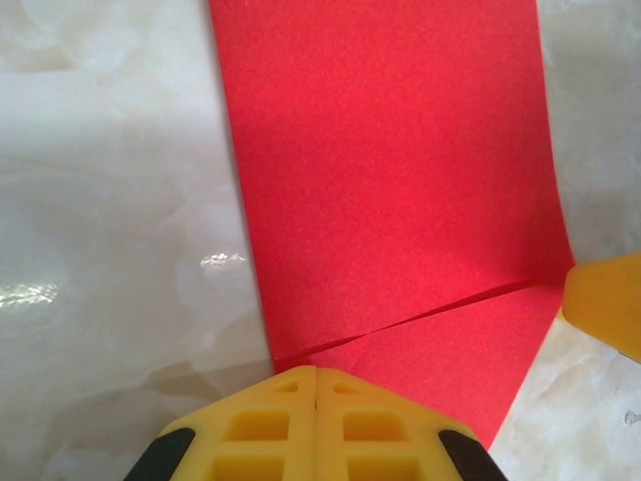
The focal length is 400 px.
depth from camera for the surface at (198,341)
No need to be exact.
3 inches
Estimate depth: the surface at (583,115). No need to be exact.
6 inches
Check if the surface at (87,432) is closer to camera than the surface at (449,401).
yep
